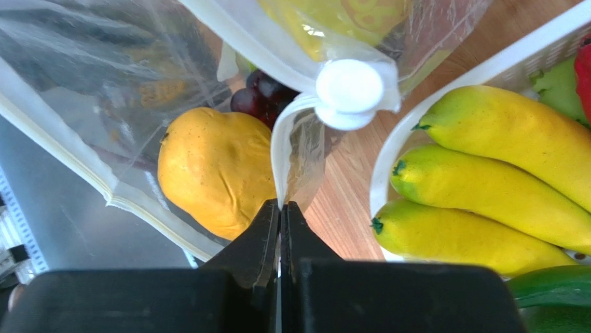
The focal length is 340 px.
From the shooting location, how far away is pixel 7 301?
65.0 cm

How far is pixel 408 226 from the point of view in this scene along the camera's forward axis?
164 mm

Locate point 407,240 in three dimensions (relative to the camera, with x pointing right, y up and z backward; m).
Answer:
(0.055, -0.036, -0.166)

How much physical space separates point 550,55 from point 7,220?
816 millimetres

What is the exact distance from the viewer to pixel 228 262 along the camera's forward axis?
8.0 centimetres

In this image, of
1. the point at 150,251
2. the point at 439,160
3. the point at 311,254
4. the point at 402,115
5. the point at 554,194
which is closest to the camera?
the point at 311,254

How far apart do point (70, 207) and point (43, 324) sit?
0.580 meters

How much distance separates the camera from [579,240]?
0.207 meters

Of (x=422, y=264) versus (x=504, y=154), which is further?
(x=504, y=154)

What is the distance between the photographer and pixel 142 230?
1.441ft

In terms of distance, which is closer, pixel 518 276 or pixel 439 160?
pixel 439 160

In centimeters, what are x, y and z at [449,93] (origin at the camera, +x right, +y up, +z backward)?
(7.4, 3.5, -16.4)

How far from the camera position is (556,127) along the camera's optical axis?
0.599 ft

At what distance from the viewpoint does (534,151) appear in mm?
180

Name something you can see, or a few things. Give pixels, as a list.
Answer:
- zipper [262, 49]

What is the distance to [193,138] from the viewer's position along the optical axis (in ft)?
0.537

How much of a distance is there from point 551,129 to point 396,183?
0.094m
